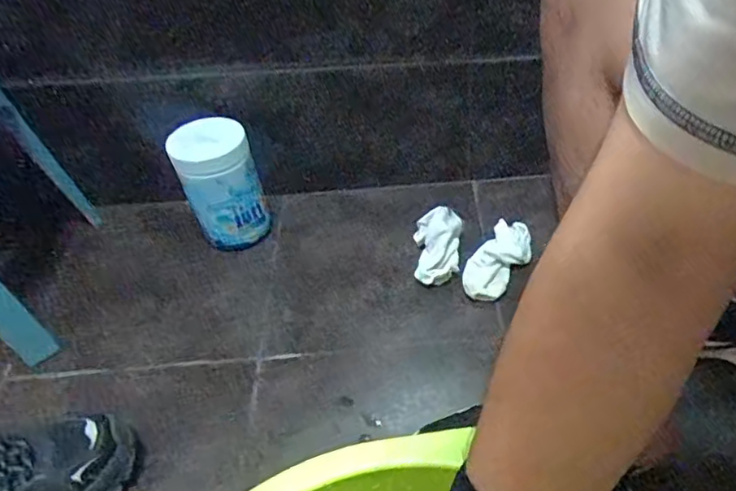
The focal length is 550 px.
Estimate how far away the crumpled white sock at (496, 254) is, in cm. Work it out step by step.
Opposite edges: (526, 225), (469, 298)
Physical span ≈ 12.7 cm
Span in the image = √((526 − 469)² + (298 − 225)²) = 93 px
Depth = focal length × physical span / span in the image = 550 × 12.7 / 93 = 75.1 cm
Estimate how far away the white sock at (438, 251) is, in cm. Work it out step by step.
Opposite edges: (440, 205), (432, 285)
Physical span ≈ 10.9 cm
Span in the image = √((440 − 432)² + (285 − 205)²) = 80 px
Depth = focal length × physical span / span in the image = 550 × 10.9 / 80 = 74.9 cm
